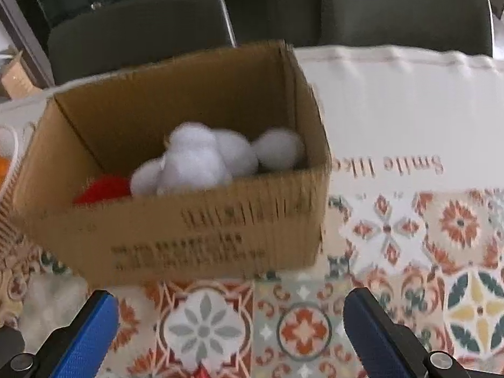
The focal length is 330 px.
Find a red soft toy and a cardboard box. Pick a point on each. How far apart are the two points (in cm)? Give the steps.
Red soft toy: pixel (109, 188), depth ≈ 31.0 cm
Cardboard box: pixel (112, 124), depth ≈ 32.6 cm
Difference in the image plane ≈ 6.8 cm
Depth difference = 32.6 - 31.0 = 1.6 cm
Straight-line distance = √(difference in the image plane² + depth difference²) = √(6.8² + 1.6²) = 7.0 cm
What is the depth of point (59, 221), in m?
0.209
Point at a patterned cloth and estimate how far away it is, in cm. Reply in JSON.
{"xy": [288, 360], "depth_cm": 26.7}
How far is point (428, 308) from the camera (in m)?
0.264
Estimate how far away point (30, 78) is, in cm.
148.9
